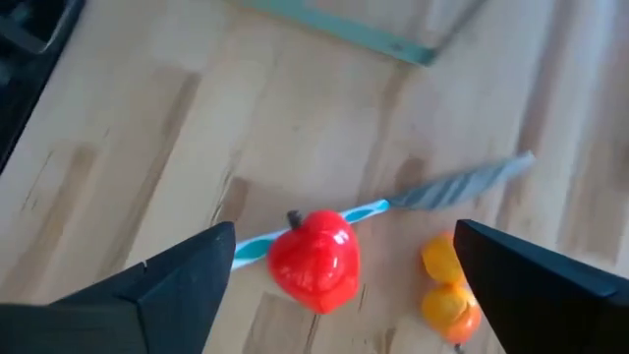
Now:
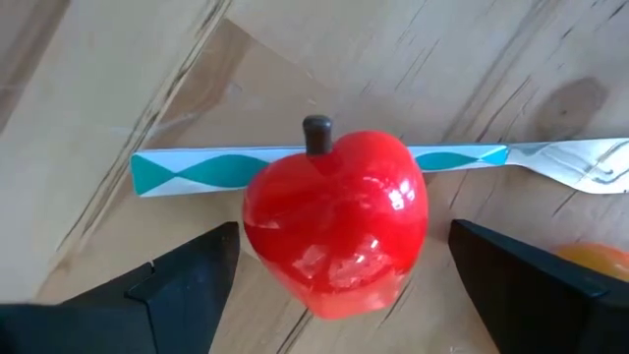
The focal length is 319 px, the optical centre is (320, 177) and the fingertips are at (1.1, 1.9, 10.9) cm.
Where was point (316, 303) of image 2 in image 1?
[317, 304]
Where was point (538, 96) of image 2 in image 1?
[394, 171]
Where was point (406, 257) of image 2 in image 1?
[352, 268]
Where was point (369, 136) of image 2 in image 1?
[318, 212]
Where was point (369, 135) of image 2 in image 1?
[318, 212]
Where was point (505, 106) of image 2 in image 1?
[380, 180]
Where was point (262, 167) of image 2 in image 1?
[272, 242]
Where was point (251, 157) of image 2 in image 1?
[266, 239]
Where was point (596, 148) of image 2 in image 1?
[430, 188]
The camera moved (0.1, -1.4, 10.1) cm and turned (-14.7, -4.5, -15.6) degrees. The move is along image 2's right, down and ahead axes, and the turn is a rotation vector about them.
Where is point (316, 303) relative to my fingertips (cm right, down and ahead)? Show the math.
Match in image 1: (317, 304)
Lens distortion: small
Without the rotation = (317, 304) rotated by (14.7, 4.5, 15.6) degrees = (320, 215)
Parallax in y = 215 - 303 = -88 px
Pixels from centre = 215 - 177 = 38 px
Depth = (focal length * move down - pixels from centre * move ahead) / parallax = (319 * (-1.4) - 38 * 10.1) / (-88) = (-446.6 - 383.8) / (-88) = -830.4 / (-88) = 9.4 cm
Right of the camera = (x - centre x) * depth / focal length = (316 - 320) * 9.4 / 319 = -0.1 cm
Down from the camera = (y - centre y) * depth / focal length = (303 - 177) * 9.4 / 319 = 3.7 cm
Offset = (right, down, depth) - fingertips = (-0.1, 3.7, 9.4) - (1.1, 1.9, 10.9) = (-1.2, 1.8, -1.5) cm
Between the fingers? maybe
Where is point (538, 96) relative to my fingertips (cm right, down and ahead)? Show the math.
Match in image 1: (394, 171)
Lens distortion: small
Without the rotation = (394, 171) rotated by (14.7, 4.5, 15.6) degrees = (434, 112)
Parallax in x = 434 - 538 = -104 px
Pixels from centre = 434 - 320 = 114 px
Depth = (focal length * move right - pixels from centre * move ahead) / parallax = (319 * 0.1 - 114 * 10.1) / (-104) = (31.9 - 1151.4) / (-104) = -1119.5 / (-104) = 10.8 cm
Right of the camera = (x - centre x) * depth / focal length = (538 - 320) * 10.8 / 319 = 7.4 cm
Down from the camera = (y - centre y) * depth / focal length = (96 - 177) * 10.8 / 319 = -2.7 cm
Offset = (right, down, depth) - fingertips = (7.4, -2.7, 10.8) - (1.1, 1.9, 10.9) = (6.3, -4.6, -0.1) cm
Between the fingers? no
